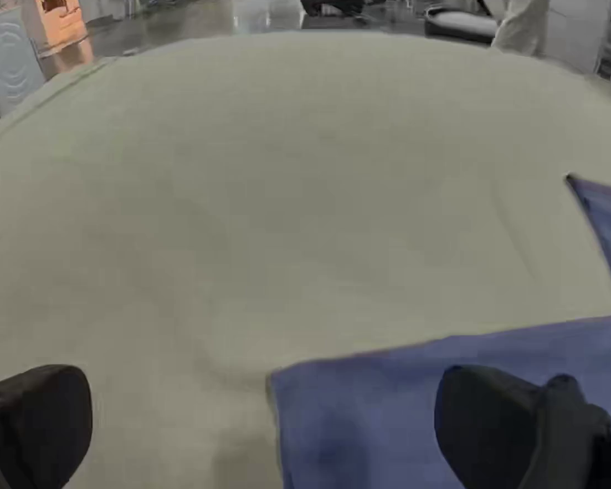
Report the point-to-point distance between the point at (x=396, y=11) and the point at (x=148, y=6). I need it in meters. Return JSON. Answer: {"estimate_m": 4.682}
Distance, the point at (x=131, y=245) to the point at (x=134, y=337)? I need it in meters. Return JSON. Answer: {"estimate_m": 0.078}
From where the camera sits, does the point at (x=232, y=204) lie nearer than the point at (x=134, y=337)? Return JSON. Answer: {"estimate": false}
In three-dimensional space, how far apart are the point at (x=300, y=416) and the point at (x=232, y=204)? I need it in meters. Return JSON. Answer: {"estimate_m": 0.161}
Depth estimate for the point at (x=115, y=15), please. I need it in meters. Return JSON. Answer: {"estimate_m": 4.247}
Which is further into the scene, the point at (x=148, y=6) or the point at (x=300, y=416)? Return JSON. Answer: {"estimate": "point at (x=148, y=6)"}
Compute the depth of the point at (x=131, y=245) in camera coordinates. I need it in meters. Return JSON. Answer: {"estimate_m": 0.210}
